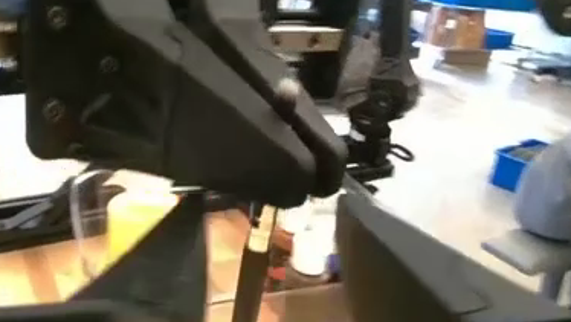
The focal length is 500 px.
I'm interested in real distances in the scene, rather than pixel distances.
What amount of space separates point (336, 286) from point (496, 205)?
8.643ft

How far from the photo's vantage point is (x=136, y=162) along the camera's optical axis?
0.391 feet

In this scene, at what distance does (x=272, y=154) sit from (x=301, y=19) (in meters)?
0.11

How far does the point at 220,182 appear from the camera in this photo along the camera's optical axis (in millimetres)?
105

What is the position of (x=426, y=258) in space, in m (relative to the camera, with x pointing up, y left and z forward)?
(-0.014, -0.021, 0.077)

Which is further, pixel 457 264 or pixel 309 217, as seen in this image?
pixel 309 217

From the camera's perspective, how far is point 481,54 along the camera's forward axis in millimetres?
5676

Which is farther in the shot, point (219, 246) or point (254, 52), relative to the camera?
point (254, 52)

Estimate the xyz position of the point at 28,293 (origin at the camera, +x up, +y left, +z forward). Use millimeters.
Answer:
(-117, 226, 421)

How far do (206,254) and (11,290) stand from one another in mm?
428

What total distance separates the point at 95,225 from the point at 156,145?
372mm

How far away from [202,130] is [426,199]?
2.72 meters

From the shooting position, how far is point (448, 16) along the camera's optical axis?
17.989 feet

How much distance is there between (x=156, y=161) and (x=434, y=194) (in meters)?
2.80

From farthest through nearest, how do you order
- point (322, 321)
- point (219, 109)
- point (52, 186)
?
point (52, 186), point (322, 321), point (219, 109)

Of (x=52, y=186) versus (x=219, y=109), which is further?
(x=52, y=186)

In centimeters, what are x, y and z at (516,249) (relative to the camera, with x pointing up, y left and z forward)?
(-10.5, -27.5, 62.4)

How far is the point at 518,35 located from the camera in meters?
5.63

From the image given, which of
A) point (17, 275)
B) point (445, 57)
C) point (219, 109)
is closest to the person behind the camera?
point (219, 109)

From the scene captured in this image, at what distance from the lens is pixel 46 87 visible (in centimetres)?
11.9

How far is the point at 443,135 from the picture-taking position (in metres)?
3.74

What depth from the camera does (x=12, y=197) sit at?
21.21 inches

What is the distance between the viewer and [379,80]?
694 millimetres
